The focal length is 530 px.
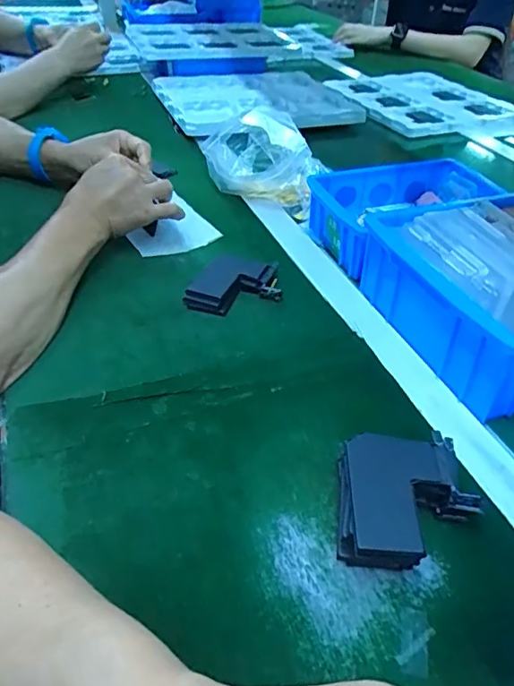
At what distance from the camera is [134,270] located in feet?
1.828

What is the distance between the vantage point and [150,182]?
1.858 ft

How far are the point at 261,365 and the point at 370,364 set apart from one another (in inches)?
3.54

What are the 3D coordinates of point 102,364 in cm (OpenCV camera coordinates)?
(-12.6, 1.8, 43.5)

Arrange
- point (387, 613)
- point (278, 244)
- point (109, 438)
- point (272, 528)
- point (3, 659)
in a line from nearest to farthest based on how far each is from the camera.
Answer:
point (3, 659) < point (387, 613) < point (272, 528) < point (109, 438) < point (278, 244)

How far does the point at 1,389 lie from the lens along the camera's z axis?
0.398m

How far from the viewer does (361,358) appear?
44.7cm

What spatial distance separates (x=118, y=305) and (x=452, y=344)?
0.966ft

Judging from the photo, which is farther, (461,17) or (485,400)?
(461,17)

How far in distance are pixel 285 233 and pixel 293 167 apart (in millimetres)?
95

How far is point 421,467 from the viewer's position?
1.060 feet

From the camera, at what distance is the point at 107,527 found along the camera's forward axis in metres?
0.322

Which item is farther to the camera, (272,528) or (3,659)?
(272,528)

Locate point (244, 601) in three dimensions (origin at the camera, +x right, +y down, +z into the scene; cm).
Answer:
(-0.7, 14.3, 29.4)

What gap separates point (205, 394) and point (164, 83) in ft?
2.771

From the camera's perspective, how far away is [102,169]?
0.540m

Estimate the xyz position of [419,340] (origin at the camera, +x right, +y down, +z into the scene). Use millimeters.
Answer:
(141, -2, 461)

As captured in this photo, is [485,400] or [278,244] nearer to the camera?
[485,400]

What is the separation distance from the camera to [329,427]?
392mm

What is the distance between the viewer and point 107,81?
1.117m

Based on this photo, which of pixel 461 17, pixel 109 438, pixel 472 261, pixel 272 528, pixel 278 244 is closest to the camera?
pixel 272 528

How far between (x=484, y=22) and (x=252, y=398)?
1.577 meters

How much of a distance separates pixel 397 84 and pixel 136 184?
0.859m
